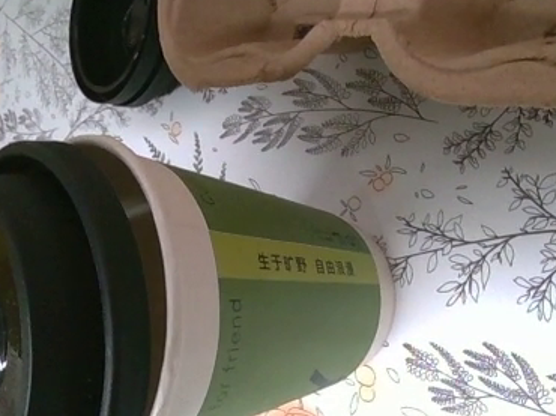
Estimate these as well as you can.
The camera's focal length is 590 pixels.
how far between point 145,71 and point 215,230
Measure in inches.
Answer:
approx 6.3 inches
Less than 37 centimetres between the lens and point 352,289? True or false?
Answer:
true
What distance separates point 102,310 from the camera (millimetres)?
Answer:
Its depth is about 116 millimetres.
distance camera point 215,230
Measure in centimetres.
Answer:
14.0 centimetres from the camera.
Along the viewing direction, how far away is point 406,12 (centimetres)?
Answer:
It's about 17.4 centimetres away.
